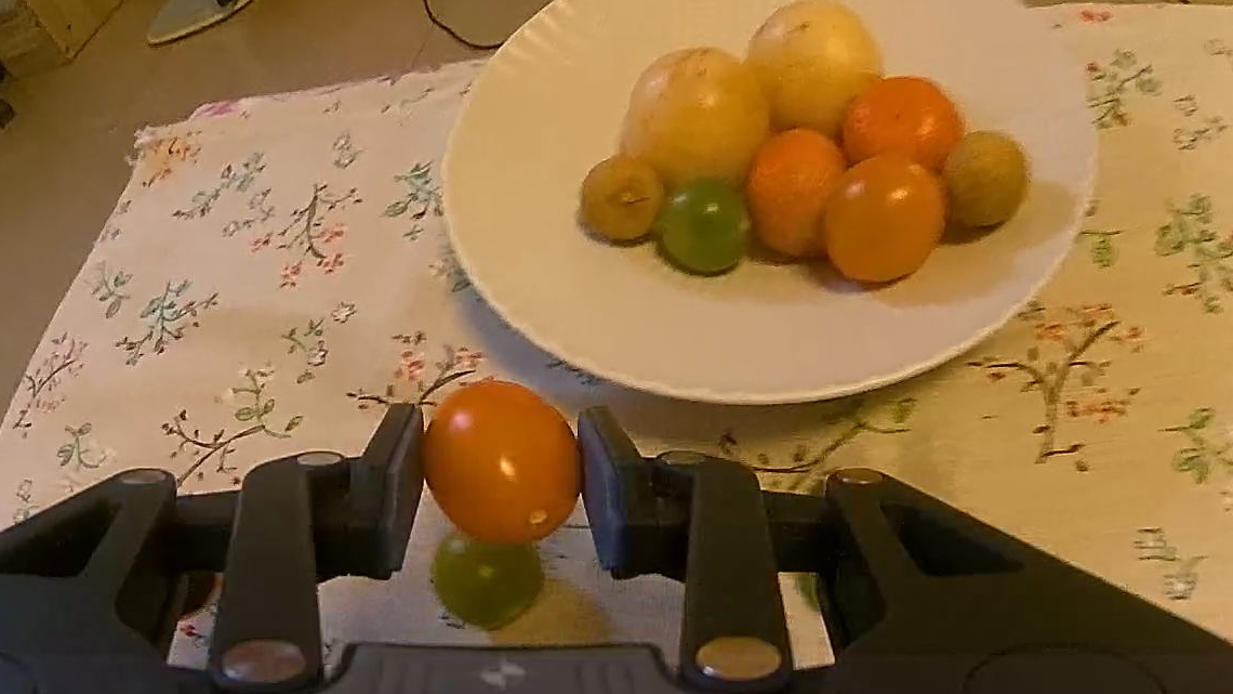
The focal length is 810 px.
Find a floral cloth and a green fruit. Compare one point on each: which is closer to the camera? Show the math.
Floral cloth: pixel (1169, 423), depth: about 15.8 cm
Green fruit: pixel (701, 228), depth: about 22.8 cm
Depths: 15.8 < 22.8
Closer: floral cloth
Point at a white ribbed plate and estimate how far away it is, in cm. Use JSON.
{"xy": [767, 331], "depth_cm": 20.3}
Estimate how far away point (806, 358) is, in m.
0.186
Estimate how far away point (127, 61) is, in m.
1.397
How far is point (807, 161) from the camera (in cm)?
21.8
